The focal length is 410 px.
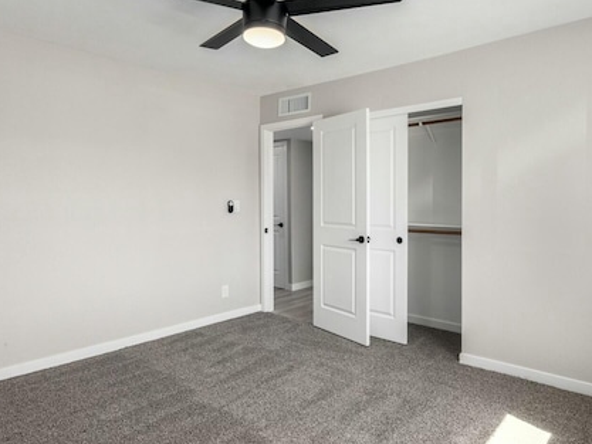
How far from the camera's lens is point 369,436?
224 cm

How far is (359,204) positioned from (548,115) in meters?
1.59

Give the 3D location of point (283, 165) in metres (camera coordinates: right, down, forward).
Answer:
(-0.17, -0.85, 6.05)

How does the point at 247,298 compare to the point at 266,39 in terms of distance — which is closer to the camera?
the point at 266,39

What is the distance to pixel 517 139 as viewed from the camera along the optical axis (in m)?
2.82

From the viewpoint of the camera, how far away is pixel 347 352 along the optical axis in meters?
3.47

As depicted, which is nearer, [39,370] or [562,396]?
[562,396]

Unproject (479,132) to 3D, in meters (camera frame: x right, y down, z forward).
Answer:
(1.40, -0.68, 3.01)

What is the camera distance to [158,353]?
11.6ft

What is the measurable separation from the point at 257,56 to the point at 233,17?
27.4 inches

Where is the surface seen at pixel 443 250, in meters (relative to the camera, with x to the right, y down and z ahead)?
(1.51, 0.28, 4.09)

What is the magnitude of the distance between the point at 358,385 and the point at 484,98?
7.50 feet

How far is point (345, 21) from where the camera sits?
2647mm

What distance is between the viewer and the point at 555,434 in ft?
7.17

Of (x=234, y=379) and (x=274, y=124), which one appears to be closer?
(x=234, y=379)

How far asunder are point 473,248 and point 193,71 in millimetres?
2940

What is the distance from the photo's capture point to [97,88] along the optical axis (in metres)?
3.47

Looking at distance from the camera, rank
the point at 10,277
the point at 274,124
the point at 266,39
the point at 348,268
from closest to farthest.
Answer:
the point at 266,39, the point at 10,277, the point at 348,268, the point at 274,124

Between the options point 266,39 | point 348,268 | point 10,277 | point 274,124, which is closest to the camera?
point 266,39

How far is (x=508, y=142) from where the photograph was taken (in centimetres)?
286

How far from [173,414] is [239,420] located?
40 centimetres

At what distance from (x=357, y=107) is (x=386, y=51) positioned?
0.69 m

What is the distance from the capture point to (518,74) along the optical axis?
9.19 ft
